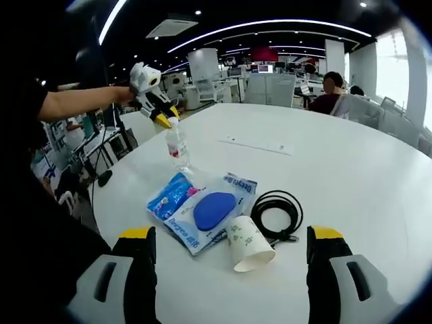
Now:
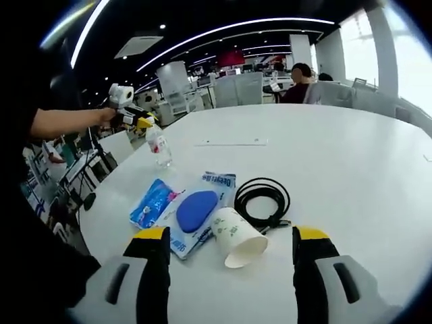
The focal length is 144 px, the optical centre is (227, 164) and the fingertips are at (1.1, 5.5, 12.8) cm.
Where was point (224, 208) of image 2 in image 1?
[242, 216]
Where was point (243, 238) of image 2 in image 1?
[256, 250]
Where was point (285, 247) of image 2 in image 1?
[290, 260]
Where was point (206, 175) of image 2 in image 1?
[228, 177]
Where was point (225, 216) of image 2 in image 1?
[243, 225]
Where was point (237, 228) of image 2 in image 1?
[252, 239]
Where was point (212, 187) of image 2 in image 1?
[233, 190]
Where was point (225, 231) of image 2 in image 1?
[241, 239]
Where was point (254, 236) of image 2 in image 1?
[266, 250]
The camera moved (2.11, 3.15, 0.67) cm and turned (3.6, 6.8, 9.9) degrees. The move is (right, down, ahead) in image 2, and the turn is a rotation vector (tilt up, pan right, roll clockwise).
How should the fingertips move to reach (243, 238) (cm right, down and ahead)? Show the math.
Match in image 1: (256, 250)
Lens distortion: too large to triangulate
Depth by eye ≈ 16.6 cm
Right of the camera ≈ 2.1 cm
Down from the camera ≈ 9.4 cm
From the fingertips = (right, down, depth) − fingertips = (2.1, 9.4, 16.6) − (1.1, 5.5, 12.8) = (1.0, 3.9, 3.8) cm
Is that point where the fingertips would close? no
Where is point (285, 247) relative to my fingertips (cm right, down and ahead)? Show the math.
Match in image 1: (290, 260)
Lens distortion: too large to triangulate
Depth by eye ≈ 20.2 cm
Right of the camera ≈ 9.9 cm
Down from the camera ≈ 14.1 cm
From the fingertips = (right, down, depth) − fingertips = (9.9, 14.1, 20.2) − (1.1, 5.5, 12.8) = (8.8, 8.6, 7.4) cm
Is that point where the fingertips would close? no
